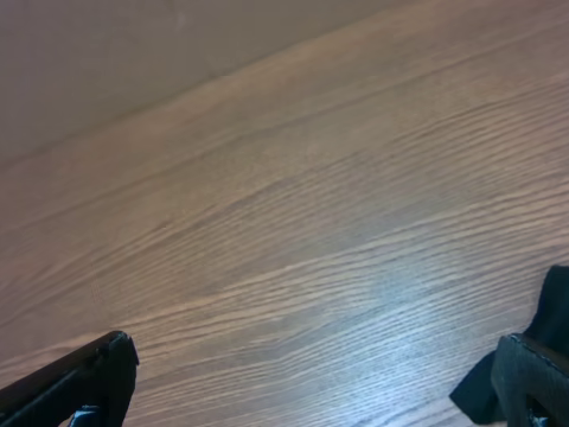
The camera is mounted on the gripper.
The depth of the point at (481,293) is 34.4 centimetres.
The distance between the lens and the point at (215,275) is 45.8 centimetres.
The point at (545,95) lies at roughly 42.1 centimetres from the camera.
The depth of the point at (228,383) is 38.7 centimetres.
The distance from the camera to the point at (117,153) is 64.1 centimetres.
